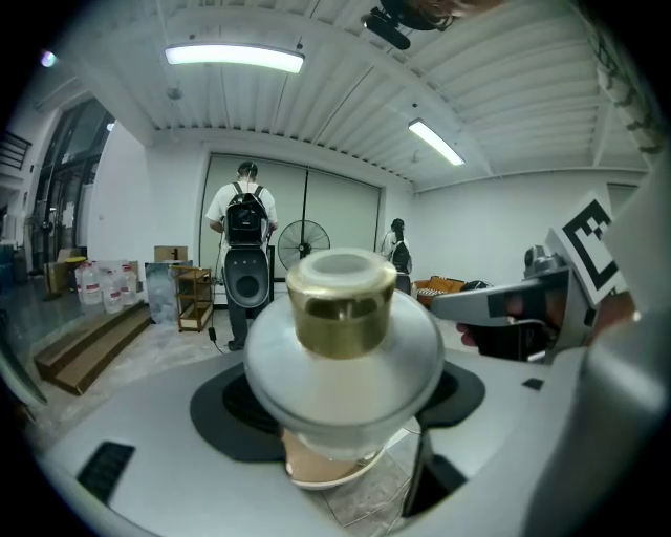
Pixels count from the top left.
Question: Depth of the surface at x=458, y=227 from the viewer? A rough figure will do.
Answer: approximately 2.7 m

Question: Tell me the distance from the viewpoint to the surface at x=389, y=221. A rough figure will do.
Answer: approximately 3.3 m

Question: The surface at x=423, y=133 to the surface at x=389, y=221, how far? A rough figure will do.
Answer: approximately 2.0 m

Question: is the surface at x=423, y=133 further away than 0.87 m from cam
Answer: yep

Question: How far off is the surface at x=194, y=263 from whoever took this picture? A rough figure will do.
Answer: approximately 1.8 m

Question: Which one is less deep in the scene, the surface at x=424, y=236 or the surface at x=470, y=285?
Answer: the surface at x=470, y=285

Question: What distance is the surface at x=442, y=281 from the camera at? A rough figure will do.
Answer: approximately 2.8 m

